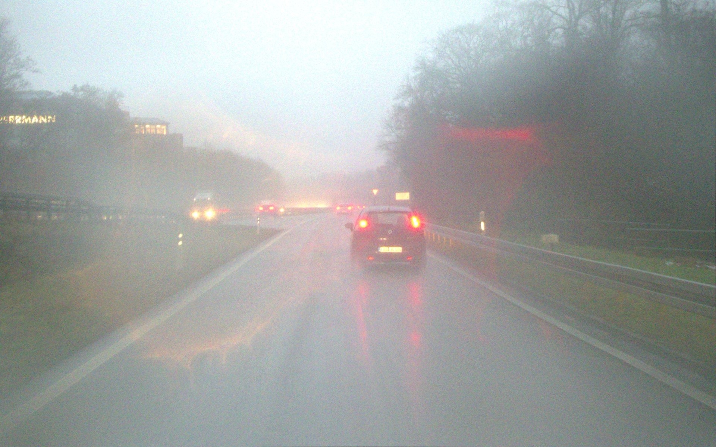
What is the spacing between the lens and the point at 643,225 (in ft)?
131

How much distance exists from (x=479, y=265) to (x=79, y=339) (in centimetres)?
1699

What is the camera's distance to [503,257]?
98.8 feet

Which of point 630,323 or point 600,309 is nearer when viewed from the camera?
point 630,323

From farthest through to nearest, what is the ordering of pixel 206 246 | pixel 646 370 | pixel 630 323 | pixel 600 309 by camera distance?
pixel 206 246 > pixel 600 309 > pixel 630 323 > pixel 646 370

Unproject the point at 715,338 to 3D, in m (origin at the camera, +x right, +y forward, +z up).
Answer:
(3.67, 13.02, -1.21)

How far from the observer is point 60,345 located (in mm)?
13699

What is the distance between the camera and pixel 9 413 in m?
9.24

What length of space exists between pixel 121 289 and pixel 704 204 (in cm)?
2241

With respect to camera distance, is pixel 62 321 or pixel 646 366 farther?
pixel 62 321

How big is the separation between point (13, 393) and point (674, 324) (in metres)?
7.23

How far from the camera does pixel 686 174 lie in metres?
40.0

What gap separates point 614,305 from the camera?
17.5 m

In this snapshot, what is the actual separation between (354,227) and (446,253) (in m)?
2.06

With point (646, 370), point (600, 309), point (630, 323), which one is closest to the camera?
point (646, 370)

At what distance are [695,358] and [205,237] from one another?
1637cm

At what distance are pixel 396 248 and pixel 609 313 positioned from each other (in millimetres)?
10876

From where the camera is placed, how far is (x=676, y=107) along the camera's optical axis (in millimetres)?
42638

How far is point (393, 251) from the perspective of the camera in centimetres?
2741

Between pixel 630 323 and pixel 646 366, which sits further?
pixel 630 323

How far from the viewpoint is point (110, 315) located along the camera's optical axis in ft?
56.4

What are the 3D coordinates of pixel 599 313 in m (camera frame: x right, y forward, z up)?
(3.28, 17.18, -1.26)

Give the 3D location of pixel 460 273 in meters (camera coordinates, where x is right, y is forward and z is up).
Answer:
(2.24, 27.31, -1.16)
